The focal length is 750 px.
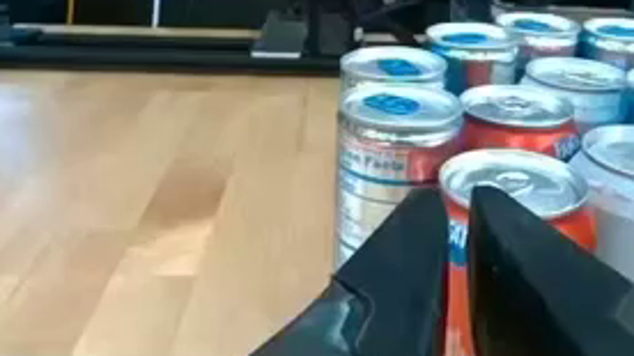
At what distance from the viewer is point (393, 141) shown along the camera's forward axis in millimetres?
287

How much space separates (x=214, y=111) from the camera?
2.181 ft

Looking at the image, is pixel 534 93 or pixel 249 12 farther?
pixel 249 12

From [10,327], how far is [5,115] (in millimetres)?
304

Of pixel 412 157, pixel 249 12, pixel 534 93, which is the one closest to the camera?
pixel 412 157

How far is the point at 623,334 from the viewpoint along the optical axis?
0.064 metres

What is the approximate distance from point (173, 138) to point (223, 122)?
0.167 feet

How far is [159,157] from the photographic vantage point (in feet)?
1.899

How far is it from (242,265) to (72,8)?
2599 mm

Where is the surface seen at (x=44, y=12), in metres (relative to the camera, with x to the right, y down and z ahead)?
(-0.934, -0.572, 2.568)

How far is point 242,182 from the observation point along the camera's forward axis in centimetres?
53.9

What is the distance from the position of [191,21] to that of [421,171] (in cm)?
86.0

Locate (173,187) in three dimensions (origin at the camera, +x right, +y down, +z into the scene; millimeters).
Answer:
(-100, 5, 532)

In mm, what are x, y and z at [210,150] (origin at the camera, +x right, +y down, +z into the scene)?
(-82, -23, 588)

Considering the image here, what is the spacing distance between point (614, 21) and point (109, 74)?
0.498 metres

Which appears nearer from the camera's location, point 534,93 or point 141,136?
point 534,93

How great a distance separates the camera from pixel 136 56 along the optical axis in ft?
2.566

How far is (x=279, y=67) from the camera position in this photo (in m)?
0.757

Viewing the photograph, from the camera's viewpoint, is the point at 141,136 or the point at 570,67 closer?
the point at 570,67

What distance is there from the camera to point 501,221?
0.299 feet

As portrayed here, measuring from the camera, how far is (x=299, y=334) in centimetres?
6.7

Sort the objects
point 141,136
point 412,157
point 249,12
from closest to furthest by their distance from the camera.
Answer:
1. point 412,157
2. point 141,136
3. point 249,12

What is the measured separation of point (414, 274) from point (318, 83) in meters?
0.666
